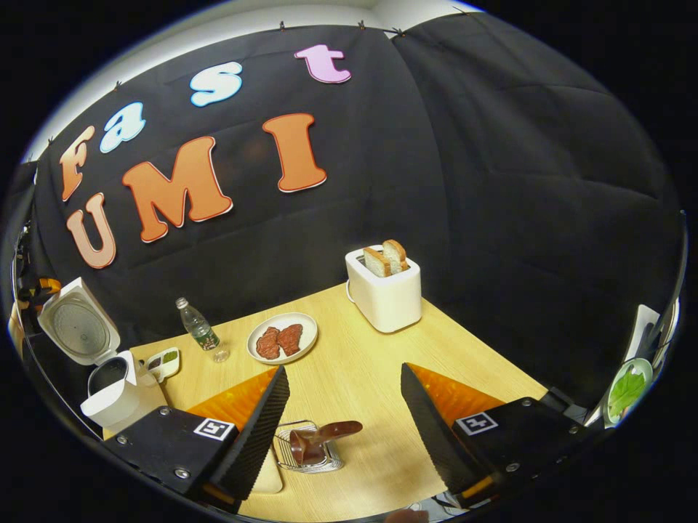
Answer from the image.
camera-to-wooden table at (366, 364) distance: 43.9 centimeters
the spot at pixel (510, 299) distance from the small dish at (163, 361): 120.2 centimeters
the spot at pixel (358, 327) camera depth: 56.3 centimeters
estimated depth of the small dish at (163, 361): 51.2 centimeters
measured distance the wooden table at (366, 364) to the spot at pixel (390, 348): 6.6 centimeters
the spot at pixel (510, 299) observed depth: 68.3 centimeters
